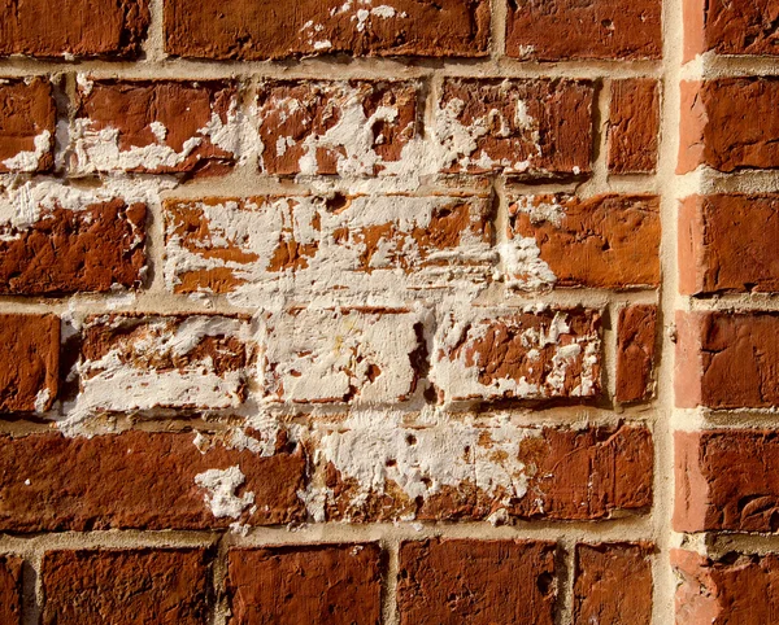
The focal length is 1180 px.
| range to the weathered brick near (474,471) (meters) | 0.776 |
